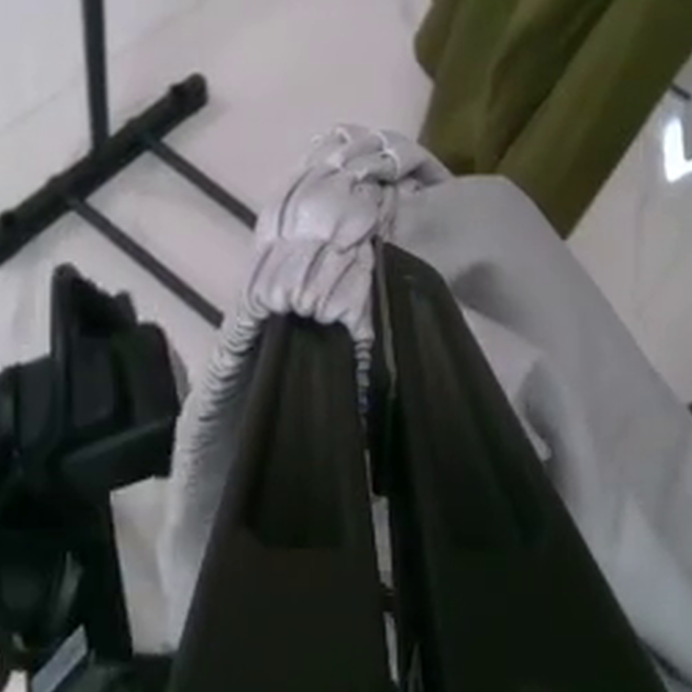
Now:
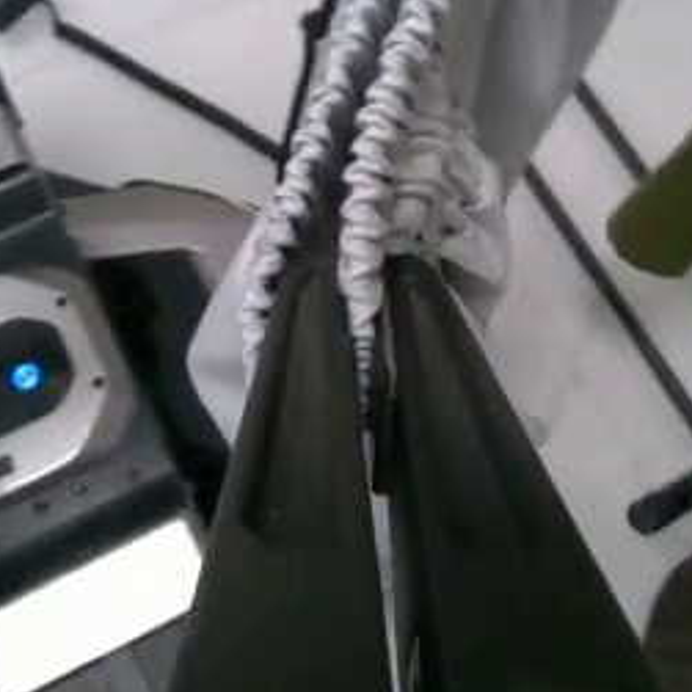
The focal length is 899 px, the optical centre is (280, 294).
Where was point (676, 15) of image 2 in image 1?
[316, 108]
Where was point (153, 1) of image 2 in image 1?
out of view
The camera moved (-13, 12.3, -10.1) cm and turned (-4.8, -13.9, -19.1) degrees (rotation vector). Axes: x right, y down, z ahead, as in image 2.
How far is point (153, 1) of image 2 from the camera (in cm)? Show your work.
Match in image 1: out of view, so can't triangulate
Estimated depth ≈ 125.5 cm
